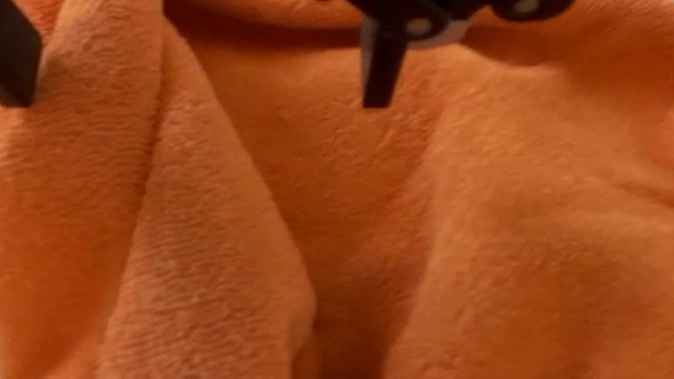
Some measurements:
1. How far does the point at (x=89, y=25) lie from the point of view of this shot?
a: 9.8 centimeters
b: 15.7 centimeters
b
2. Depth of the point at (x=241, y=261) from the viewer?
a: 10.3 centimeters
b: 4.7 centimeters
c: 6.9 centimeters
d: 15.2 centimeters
d
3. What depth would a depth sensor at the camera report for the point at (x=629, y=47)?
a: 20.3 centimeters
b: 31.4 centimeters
a
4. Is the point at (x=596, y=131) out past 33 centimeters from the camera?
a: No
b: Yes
a
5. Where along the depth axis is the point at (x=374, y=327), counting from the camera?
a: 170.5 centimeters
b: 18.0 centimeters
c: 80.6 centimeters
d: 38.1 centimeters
b
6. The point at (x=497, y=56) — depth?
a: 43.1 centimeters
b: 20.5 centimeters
b
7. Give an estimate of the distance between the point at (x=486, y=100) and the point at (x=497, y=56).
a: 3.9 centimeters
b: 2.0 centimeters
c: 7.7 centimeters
b
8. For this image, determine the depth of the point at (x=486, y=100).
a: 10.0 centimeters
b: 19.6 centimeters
b
